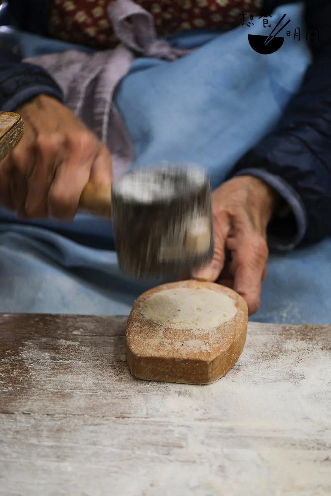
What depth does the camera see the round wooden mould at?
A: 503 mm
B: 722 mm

A

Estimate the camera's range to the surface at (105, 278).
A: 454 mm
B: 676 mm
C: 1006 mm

B

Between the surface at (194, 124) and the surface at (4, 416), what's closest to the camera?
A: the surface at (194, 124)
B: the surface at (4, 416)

B

